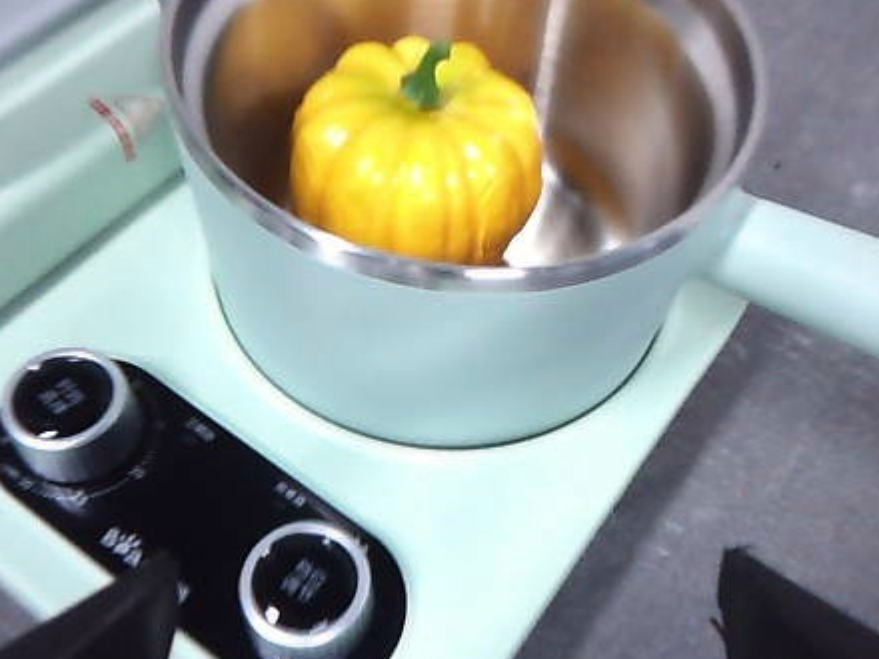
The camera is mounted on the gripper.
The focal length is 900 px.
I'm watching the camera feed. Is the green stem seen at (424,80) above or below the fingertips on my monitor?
Above
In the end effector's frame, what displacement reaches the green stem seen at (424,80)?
7 mm left / 55 mm up / 174 mm forward
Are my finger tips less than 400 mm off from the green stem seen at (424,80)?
Yes
